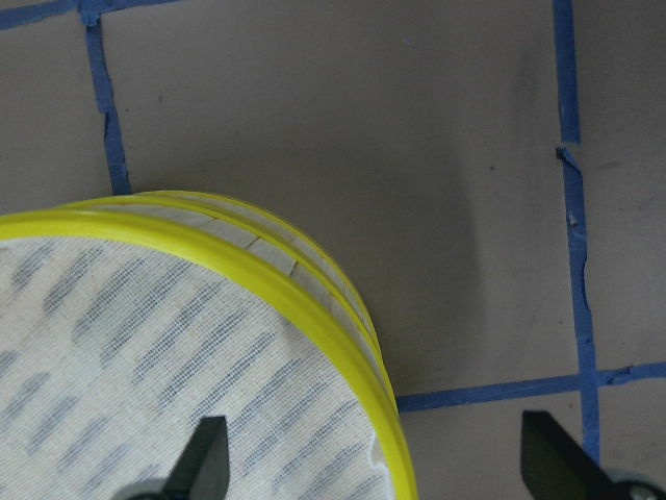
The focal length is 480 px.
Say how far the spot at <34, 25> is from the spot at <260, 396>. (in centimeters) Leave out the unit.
22.6
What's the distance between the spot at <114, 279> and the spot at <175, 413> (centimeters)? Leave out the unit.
5.7
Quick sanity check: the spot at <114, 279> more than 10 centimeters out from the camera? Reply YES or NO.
YES
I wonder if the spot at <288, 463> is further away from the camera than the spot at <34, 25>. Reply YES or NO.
NO
